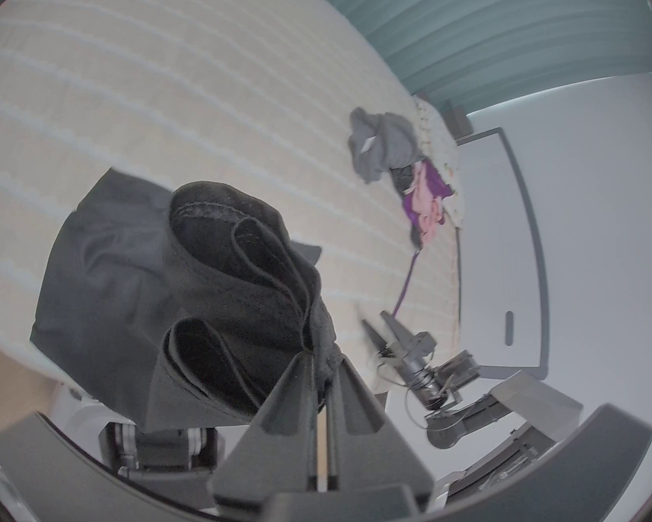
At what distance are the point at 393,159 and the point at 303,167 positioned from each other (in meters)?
0.235

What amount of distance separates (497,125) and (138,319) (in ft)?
6.335

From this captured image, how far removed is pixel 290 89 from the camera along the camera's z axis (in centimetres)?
33.1

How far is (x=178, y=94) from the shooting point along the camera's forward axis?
191mm

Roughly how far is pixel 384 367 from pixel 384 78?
1131 mm

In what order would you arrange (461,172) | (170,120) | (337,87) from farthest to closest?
(461,172) > (337,87) > (170,120)

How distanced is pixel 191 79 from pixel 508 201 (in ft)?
4.425

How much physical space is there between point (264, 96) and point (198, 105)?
0.126 m

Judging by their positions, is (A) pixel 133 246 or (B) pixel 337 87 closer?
(A) pixel 133 246

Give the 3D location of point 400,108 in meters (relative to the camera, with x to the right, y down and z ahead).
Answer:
(0.339, -0.686, 0.763)

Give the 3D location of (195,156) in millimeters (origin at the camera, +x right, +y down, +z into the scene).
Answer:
(-166, -131, 215)

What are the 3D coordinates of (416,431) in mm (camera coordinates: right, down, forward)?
(481, 909, 863)

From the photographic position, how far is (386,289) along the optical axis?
1.604 feet

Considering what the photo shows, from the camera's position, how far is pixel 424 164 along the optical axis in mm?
584

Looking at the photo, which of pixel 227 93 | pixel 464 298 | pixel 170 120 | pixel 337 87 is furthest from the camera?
pixel 464 298

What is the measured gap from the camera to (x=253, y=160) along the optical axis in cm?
27.3

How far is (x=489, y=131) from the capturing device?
1.037 metres

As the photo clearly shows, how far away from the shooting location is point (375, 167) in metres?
0.418

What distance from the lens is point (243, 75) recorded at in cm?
25.8

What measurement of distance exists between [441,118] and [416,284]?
1091 mm

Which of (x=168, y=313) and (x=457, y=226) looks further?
(x=457, y=226)

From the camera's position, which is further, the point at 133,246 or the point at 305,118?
the point at 305,118

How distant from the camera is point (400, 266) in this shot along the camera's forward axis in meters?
0.548
